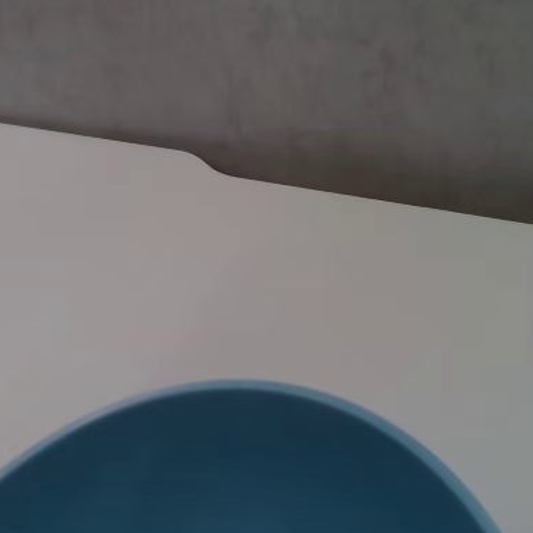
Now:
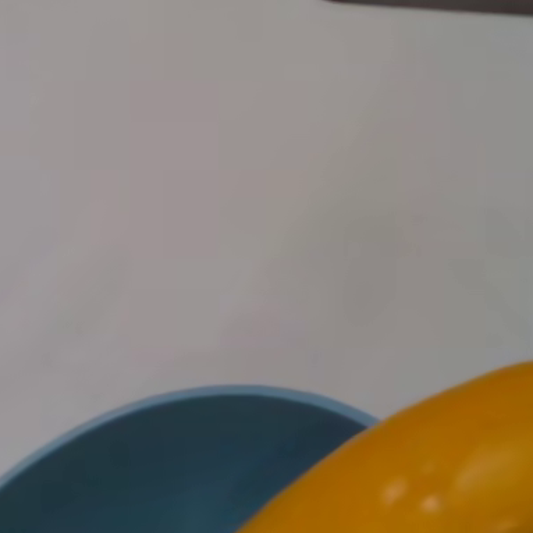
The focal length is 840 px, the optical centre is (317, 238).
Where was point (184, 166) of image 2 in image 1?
[76, 290]
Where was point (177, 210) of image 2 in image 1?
[63, 326]
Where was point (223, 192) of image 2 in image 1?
[109, 313]
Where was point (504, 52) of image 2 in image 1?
[368, 224]
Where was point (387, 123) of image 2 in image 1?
[264, 269]
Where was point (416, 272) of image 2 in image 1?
[276, 387]
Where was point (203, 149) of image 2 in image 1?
[96, 278]
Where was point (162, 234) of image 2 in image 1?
[45, 344]
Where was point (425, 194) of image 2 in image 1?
[290, 326]
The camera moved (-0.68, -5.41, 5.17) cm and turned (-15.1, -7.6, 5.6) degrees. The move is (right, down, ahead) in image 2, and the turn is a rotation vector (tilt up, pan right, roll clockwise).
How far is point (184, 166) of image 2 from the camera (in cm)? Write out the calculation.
Match in image 1: (76, 290)
Lens distortion: small
With the camera's turn undone = (76, 290) rotated by (15.1, 7.6, -5.6) degrees = (186, 86)
Parallax in y = 86 - 166 = -80 px
Pixels from centre = 86 - 238 = -152 px
Depth = (focal length · move down - pixels from centre · move ahead) / parallax = (840 · (-5.41) - (-152) · 5.17) / (-80) = (-4544.4 - (-785.84)) / (-80) = -3758.56 / (-80) = 47.0 cm
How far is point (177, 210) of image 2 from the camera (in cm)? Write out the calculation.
Match in image 1: (63, 326)
Lens distortion: small
With the camera's turn undone = (63, 326) rotated by (15.1, 7.6, -5.6) degrees = (179, 122)
Parallax in y = 122 - 210 = -88 px
Pixels from centre = 122 - 238 = -116 px
Depth = (focal length · move down - pixels from centre · move ahead) / parallax = (840 · (-5.41) - (-116) · 5.17) / (-88) = (-4544.4 - (-599.72)) / (-88) = -3944.68 / (-88) = 44.8 cm
